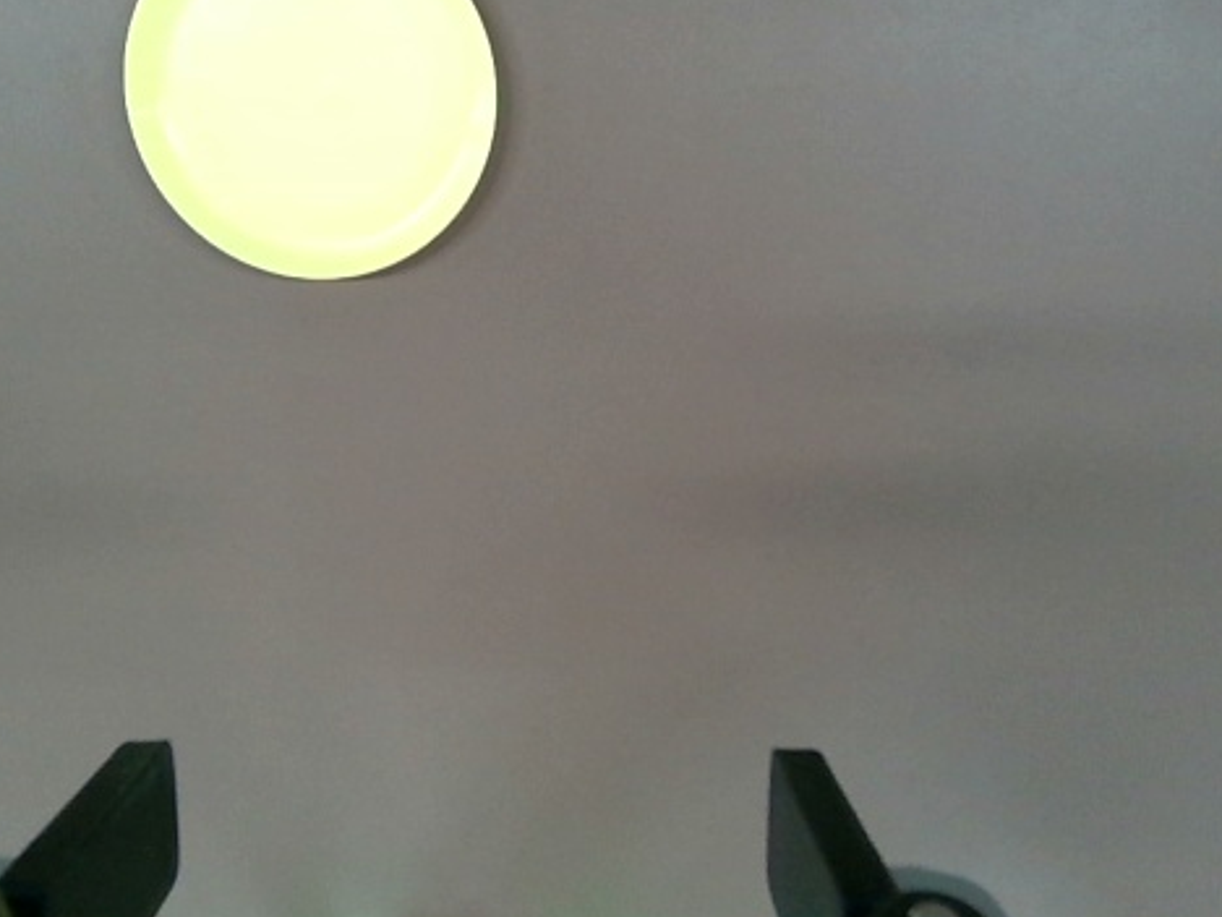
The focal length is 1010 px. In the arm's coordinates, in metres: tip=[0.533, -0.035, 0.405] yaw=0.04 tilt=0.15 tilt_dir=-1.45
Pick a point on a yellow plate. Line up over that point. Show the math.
Yellow plate: pixel (309, 50)
Going straight down, the gripper lands at: (512, 320)
Gap right in the picture ≈ -0.099 m
Gap up in the picture ≈ 0.141 m
Picture right, in the arm's axes = (cos(yaw), sin(yaw)) = (cos(0.04), sin(0.04)) = (0.999, 0.040)
Picture up, in the arm's axes = (-sin(yaw), cos(yaw)) = (-0.040, 0.999)
Move = gap right × picture right + gap up × picture up = -0.099 × (0.999, 0.040) + 0.141 × (-0.040, 0.999) = (-0.105, 0.137) m
Goal = tip + move = (0.533, -0.035) + (-0.105, 0.137) = (0.428, 0.102) m
Distance to move = √((-0.105)² + 0.137²) = 0.173 m
Already lined up (within 0.02 m)? 0.173 ≥ 0.02, so no
